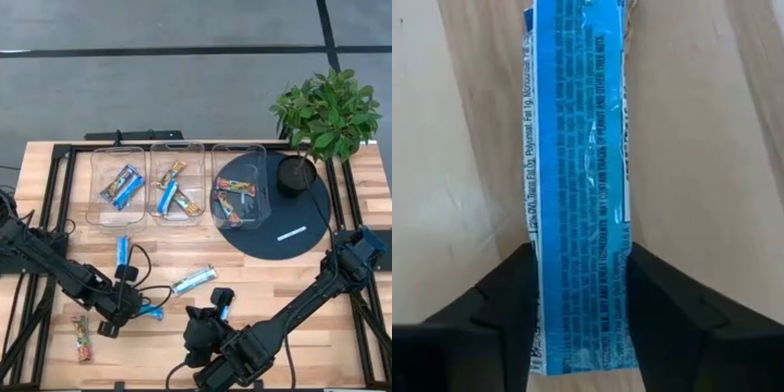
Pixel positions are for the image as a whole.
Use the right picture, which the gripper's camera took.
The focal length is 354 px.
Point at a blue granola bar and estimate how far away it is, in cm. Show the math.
Pixel: (577, 163)
Endpoints: (524, 188), (628, 185)
Apparent size = √((628 - 524)² + (188 - 185)²) = 104 px
Actual size ≈ 2.9 cm
Depth = focal length · actual size / apparent size = 354 · 2.9 / 104 = 9.9 cm
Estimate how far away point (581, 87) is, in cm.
9.5
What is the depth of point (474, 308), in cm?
6.6
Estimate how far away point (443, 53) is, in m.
0.116
